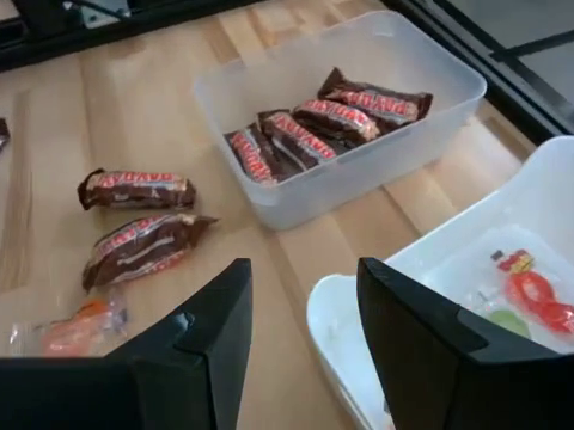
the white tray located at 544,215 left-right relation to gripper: Right
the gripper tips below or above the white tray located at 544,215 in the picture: Below
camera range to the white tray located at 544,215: 10 inches
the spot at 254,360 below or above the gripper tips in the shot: Below
